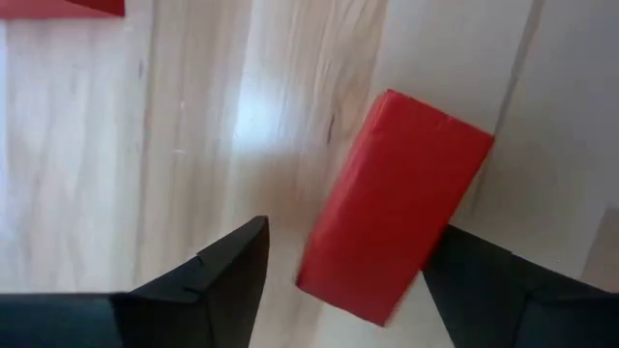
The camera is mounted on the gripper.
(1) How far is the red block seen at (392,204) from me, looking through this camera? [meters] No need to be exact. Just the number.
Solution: 0.08
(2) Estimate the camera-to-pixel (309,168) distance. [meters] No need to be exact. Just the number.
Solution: 0.11
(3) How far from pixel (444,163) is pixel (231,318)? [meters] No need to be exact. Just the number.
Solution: 0.06
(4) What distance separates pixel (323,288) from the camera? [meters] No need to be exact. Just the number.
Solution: 0.09
